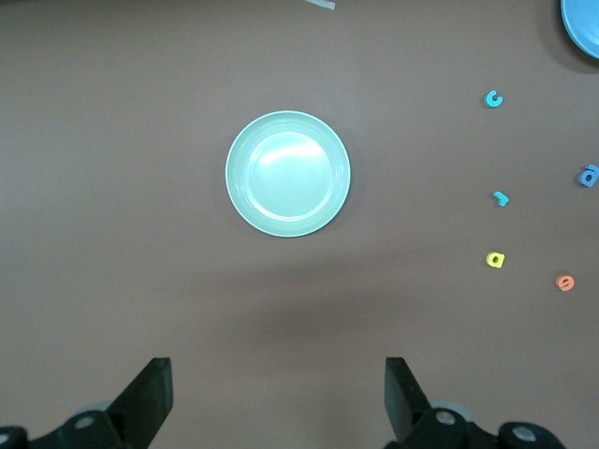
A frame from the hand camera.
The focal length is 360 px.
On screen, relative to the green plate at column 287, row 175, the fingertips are lower.
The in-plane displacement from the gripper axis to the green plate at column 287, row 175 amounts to 14 millimeters left and 110 millimeters up.
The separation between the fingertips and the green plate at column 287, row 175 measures 447 millimeters.
